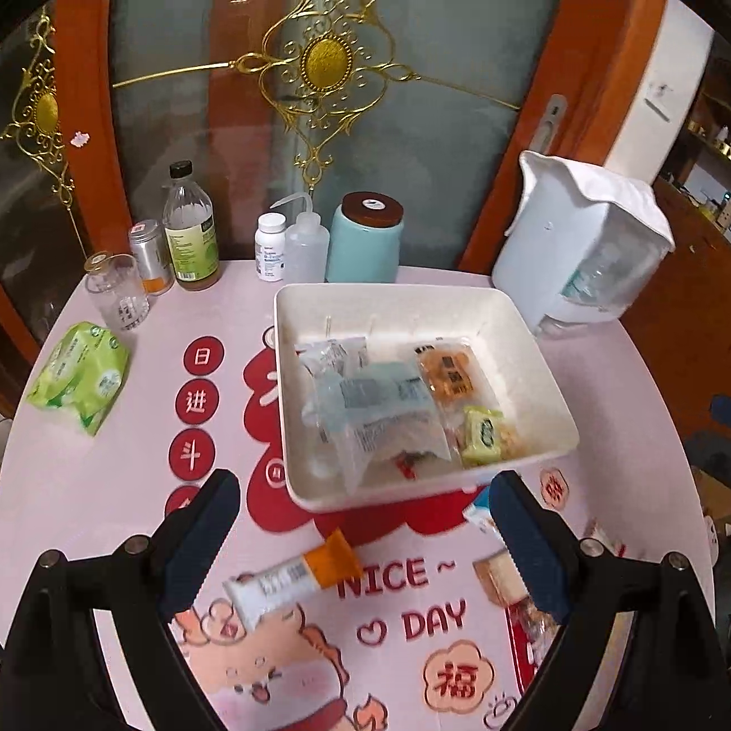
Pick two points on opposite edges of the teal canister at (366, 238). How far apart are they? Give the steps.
True size ≈ 9.4 cm
Endpoints: (330, 234), (400, 242)
Size in pixels = √((400 − 330)² + (242 − 234)²) = 70 px
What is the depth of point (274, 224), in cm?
42.4
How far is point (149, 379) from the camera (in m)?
0.376
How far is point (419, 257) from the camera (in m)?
0.616
